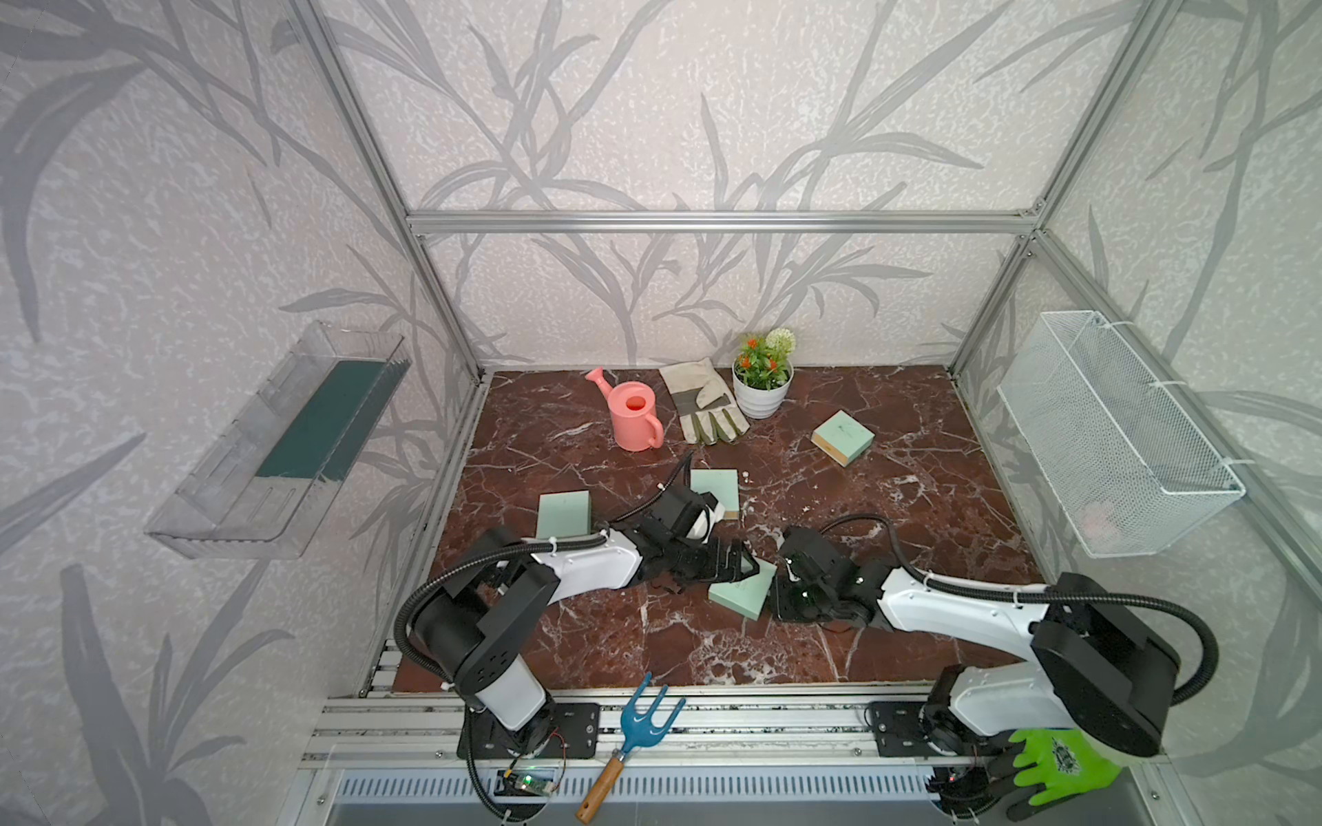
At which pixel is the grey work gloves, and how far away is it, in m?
(708, 415), 1.129 m
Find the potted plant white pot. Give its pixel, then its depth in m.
(763, 369), 1.023 m
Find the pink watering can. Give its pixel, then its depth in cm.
(636, 427), 102.3 cm
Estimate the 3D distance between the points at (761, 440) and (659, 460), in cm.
22.7
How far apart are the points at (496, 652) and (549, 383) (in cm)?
82.8
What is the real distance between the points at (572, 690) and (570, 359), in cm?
74.3
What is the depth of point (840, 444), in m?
1.060
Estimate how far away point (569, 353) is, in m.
1.240
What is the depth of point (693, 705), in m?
0.784
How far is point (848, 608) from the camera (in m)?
0.634
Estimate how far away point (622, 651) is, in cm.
82.7
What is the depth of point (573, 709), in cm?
77.0
